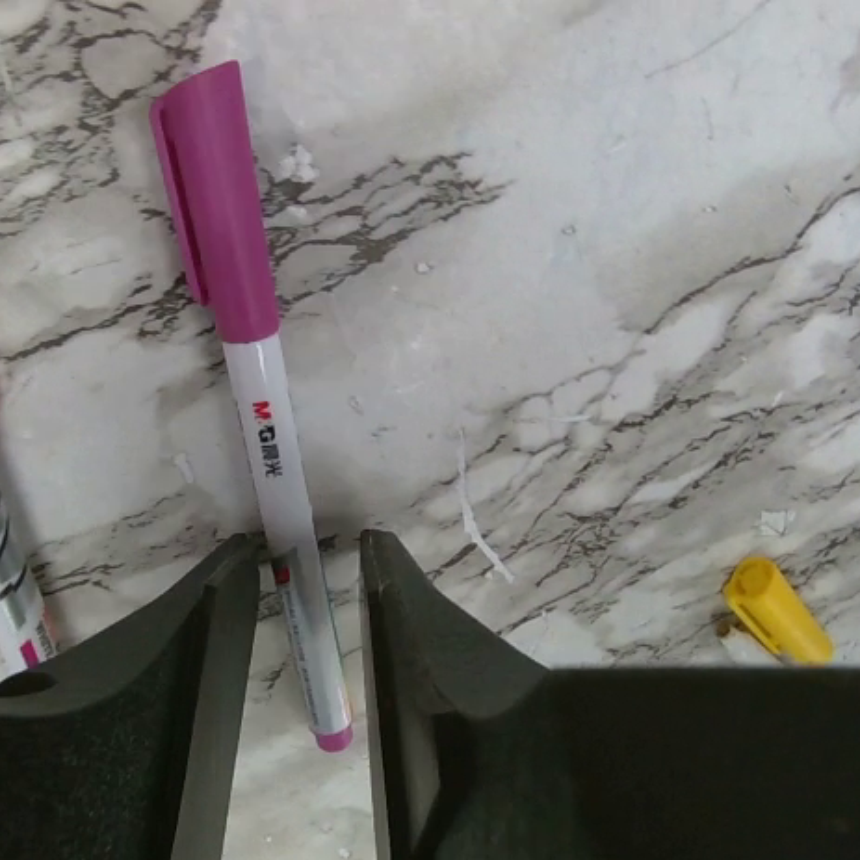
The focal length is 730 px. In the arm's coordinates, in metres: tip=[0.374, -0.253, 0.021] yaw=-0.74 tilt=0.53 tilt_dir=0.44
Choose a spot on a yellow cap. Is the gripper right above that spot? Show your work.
Yellow cap: pixel (762, 595)
Spot straight below the gripper: (306, 546)
Error right in the image ≈ 0.112 m
Error up in the image ≈ -0.025 m
Image right, in the arm's axes = (cos(yaw), sin(yaw)) = (cos(-0.74), sin(-0.74)) = (0.738, -0.674)
Image up, in the arm's axes = (-sin(yaw), cos(yaw)) = (0.674, 0.738)
Move = error right * image right + error up * image up = 0.112 * (0.738, -0.674) + (-0.025) * (0.674, 0.738) = (0.066, -0.094) m
New position = tip + move = (0.374, -0.253) + (0.066, -0.094) = (0.440, -0.347) m
Length of the move = sqrt(0.066^2 + (-0.094)^2) = 0.115 m
Lined up (within 0.02 m)? 0.115 >= 0.02, so no
